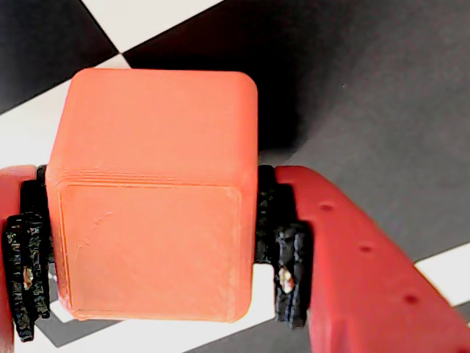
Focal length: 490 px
For someone facing the lens head-on, which arm, right or left, could reach the orange cube at (152, 178) without crossing their body? Answer: right
If the checkered marker board at (363, 81) were shoved to the right across the picture, would it head toward the middle or the edge? Answer: the edge
